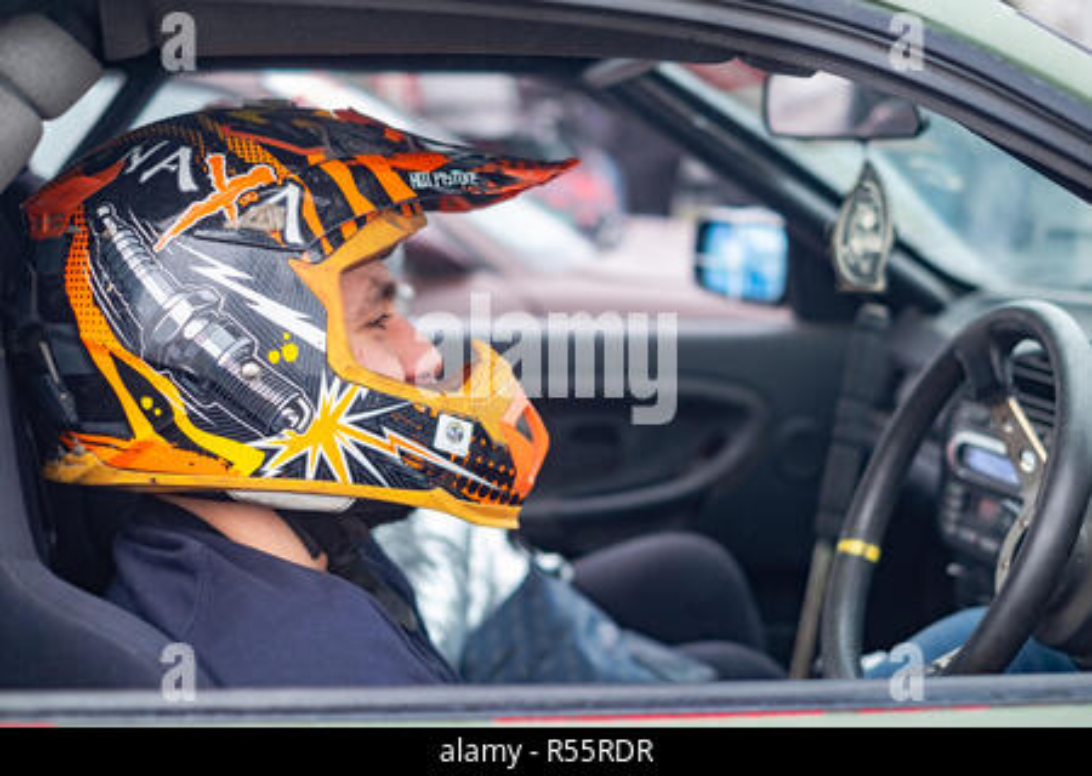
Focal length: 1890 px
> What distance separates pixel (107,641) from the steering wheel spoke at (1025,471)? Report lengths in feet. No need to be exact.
2 ft
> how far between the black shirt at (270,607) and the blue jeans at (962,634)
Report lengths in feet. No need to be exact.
2 ft
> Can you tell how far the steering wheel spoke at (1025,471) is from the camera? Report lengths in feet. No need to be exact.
5 ft
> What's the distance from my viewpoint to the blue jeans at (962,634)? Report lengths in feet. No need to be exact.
5 ft
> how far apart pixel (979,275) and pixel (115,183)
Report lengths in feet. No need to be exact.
3 ft
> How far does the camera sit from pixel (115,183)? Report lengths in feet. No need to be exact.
4 ft
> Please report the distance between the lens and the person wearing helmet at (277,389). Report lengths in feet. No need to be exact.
4 ft
